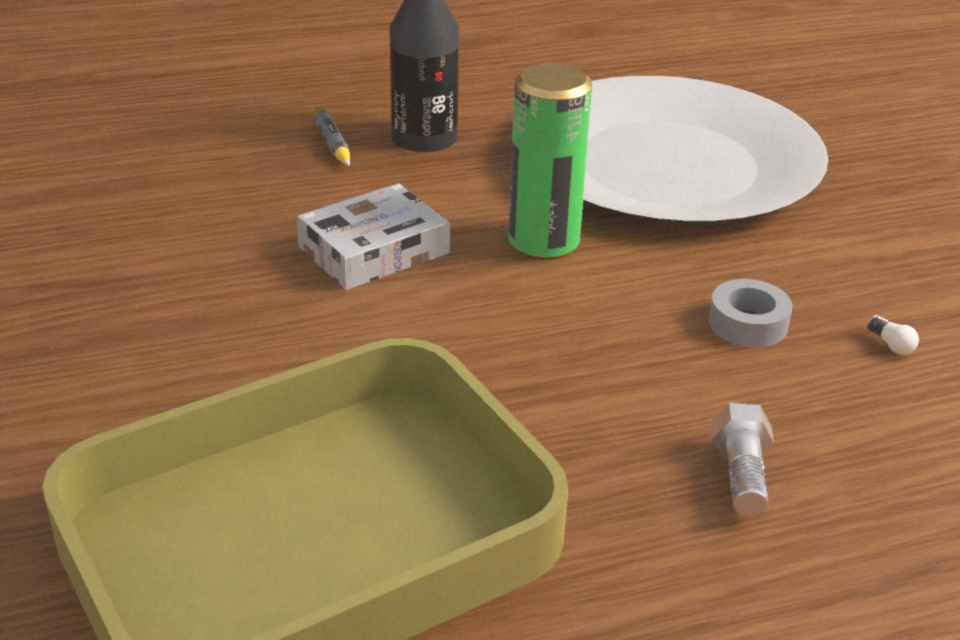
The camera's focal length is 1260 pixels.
how far away is the bolt at [744, 454] from the camera in this shot 71.5 cm.
please estimate depth for the box at [373, 235] 89.2 cm.
So how far away from us is point [652, 531] in this picture? 69.9 cm.
How far would I have to move to get from the box at [373, 235] to the bolt at [744, 454] in a straight line? 31.7 cm.
Which one is deeper in the image, point [523, 617] or the marker at [331, 135]? The marker at [331, 135].
Could you estimate how far point [655, 124] is from the camera? 109.4 cm.
The marker at [331, 135] and point [470, 471]: distance? 41.2 cm.
